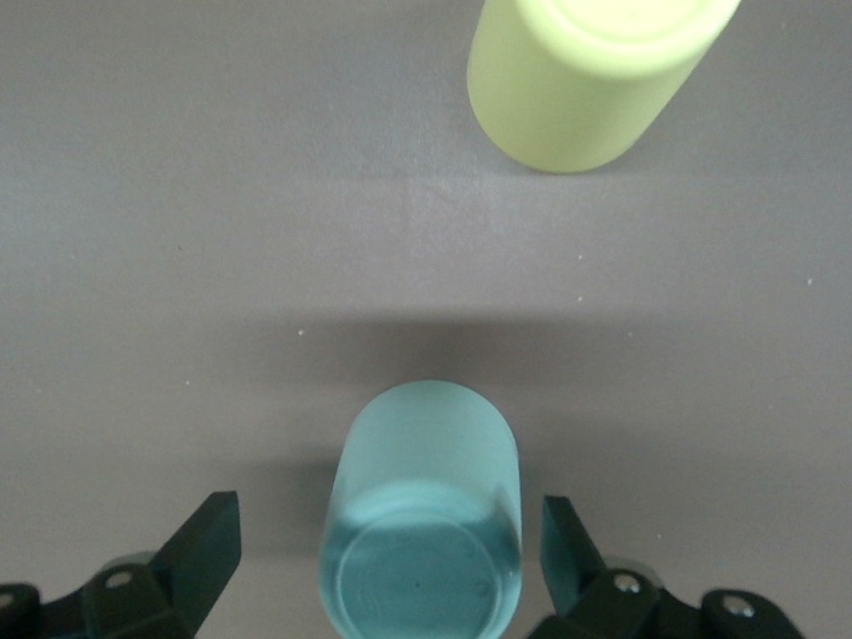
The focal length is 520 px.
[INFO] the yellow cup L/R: Right.
